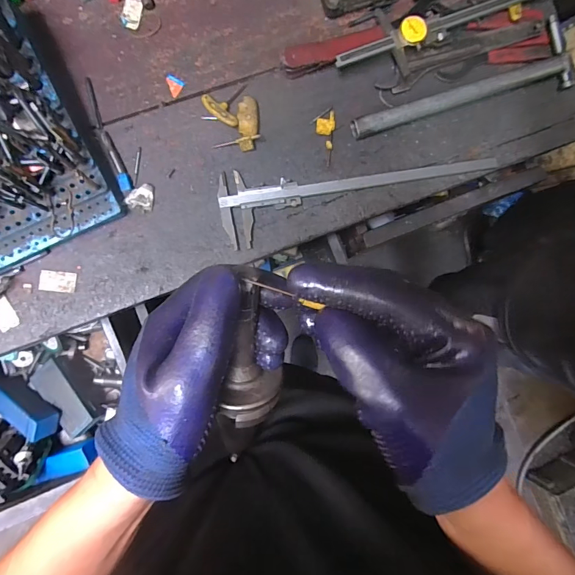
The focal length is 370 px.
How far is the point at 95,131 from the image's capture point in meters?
0.491

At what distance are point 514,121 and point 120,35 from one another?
56.6 cm

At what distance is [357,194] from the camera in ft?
1.733

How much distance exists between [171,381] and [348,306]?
3.83 inches

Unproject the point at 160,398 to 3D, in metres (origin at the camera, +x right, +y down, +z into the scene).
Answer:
(-0.062, 0.055, 0.184)

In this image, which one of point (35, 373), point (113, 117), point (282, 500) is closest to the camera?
point (282, 500)

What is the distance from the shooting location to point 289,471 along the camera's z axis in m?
0.287

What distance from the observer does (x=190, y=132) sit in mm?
509

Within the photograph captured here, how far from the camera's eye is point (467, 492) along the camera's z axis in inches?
7.24

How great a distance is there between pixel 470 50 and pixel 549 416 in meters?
1.312

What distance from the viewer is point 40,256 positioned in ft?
1.576

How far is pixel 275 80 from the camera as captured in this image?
52.0 cm

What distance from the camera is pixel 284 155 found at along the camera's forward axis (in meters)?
0.525

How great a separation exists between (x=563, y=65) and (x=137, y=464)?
2.334 feet

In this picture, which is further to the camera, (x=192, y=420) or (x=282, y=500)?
(x=282, y=500)

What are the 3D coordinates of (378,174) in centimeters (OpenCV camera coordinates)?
(12.9, -15.9, 53.1)

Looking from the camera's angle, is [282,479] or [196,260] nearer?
[282,479]

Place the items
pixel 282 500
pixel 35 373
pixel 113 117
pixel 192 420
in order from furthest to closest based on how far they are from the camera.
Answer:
1. pixel 35 373
2. pixel 113 117
3. pixel 282 500
4. pixel 192 420

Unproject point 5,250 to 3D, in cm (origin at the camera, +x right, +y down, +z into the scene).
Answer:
(-35.0, -4.6, 46.4)

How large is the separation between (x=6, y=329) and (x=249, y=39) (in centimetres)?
50.0

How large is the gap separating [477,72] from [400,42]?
13.2 centimetres

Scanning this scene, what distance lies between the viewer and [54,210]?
1.525 ft

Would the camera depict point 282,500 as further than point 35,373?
No
